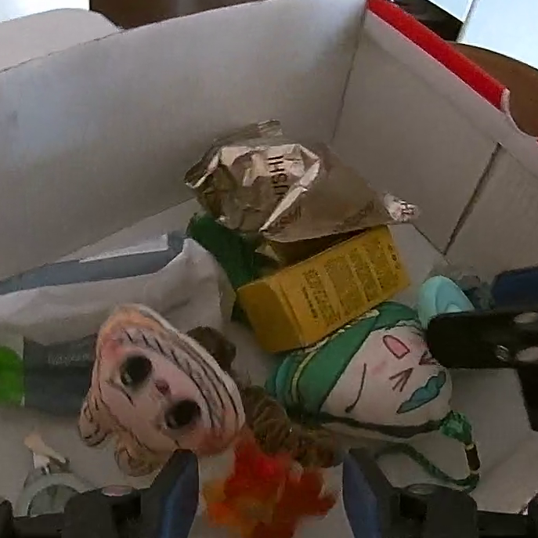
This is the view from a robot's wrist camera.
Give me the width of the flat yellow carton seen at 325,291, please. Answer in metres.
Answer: About 0.030 m.
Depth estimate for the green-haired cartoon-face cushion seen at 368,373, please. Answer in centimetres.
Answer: Roughly 21.0 cm.
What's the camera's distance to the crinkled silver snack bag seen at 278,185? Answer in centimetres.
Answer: Approximately 22.5 cm.
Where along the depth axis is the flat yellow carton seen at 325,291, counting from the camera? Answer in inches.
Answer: 9.0 in.
